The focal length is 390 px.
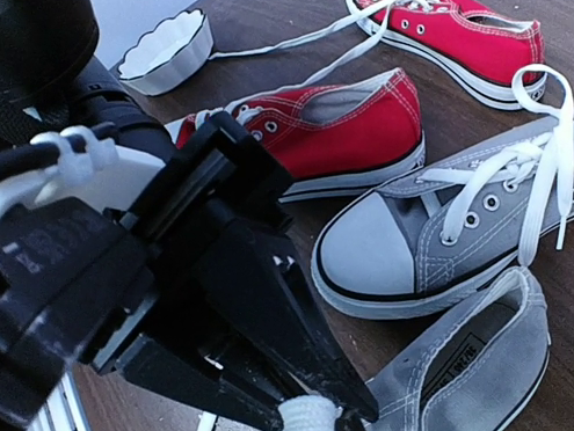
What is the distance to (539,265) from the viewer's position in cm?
20.3

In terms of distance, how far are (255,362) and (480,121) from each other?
0.817 feet

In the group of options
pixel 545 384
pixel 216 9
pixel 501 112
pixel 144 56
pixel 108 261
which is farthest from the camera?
pixel 216 9

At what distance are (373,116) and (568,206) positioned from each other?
0.13m

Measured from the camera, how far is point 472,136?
0.27 metres

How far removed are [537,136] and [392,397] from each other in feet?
0.53

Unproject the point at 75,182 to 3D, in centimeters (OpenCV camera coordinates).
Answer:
(-4.0, -0.6, 6.8)

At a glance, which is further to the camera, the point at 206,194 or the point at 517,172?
the point at 517,172

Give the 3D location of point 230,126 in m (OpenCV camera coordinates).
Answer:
(-0.017, -0.026, 0.112)

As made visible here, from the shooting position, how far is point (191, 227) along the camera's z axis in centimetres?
11.3

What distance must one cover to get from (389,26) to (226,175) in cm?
28.2

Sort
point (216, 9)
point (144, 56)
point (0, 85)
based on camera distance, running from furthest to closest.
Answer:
point (216, 9), point (144, 56), point (0, 85)

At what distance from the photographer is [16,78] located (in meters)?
0.11

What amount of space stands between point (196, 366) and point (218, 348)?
0.01 metres

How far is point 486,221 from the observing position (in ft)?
0.62

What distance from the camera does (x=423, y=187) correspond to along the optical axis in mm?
209

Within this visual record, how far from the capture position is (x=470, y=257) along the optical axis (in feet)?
0.61

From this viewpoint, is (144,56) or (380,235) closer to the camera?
(380,235)

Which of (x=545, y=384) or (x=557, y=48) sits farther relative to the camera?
(x=557, y=48)

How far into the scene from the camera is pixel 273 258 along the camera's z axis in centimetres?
11.4

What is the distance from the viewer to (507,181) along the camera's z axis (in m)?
0.19

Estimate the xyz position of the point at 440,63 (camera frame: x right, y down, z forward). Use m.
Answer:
(0.132, -0.135, 0.309)

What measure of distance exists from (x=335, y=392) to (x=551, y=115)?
190 millimetres
